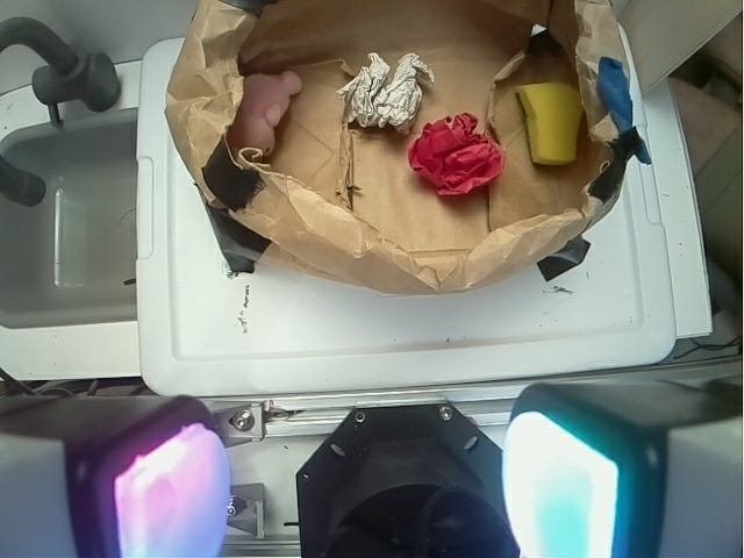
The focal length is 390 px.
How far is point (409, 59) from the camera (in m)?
0.27
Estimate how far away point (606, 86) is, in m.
0.19
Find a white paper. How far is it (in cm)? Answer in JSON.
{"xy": [386, 92], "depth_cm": 25.6}
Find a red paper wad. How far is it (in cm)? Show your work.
Pixel: (456, 155)
Opposite edges: (428, 124), (480, 186)
Apparent size = sqrt((480 - 428)^2 + (186 - 124)^2) = 81 px
Actual size: about 5.4 cm
Distance from the camera = focal length * actual size / apparent size = 390 * 5.4 / 81 = 26.0 cm
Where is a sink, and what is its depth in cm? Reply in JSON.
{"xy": [70, 222], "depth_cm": 37.5}
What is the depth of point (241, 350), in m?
0.29
